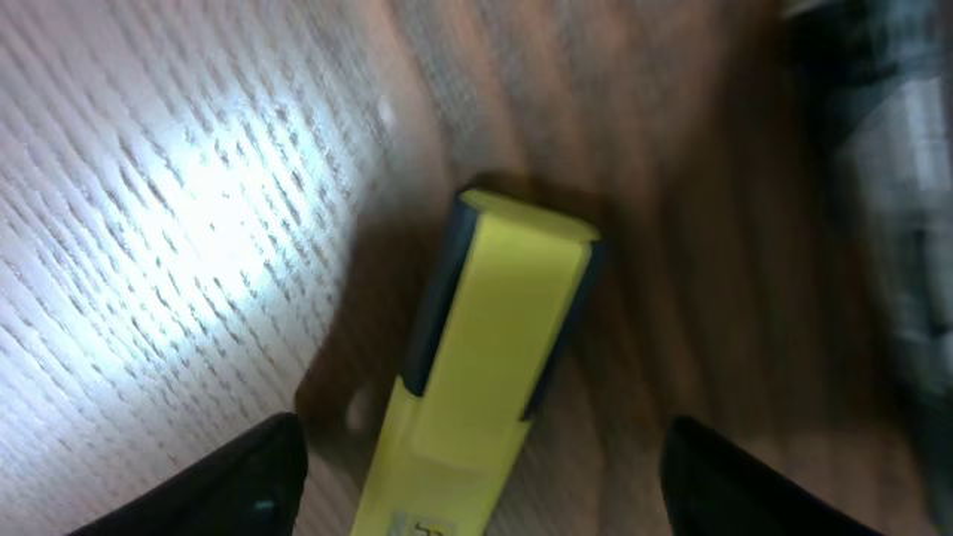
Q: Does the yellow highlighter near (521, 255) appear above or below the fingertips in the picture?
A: above
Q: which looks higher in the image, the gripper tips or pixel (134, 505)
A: the gripper tips
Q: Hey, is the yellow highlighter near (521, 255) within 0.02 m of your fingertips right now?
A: no
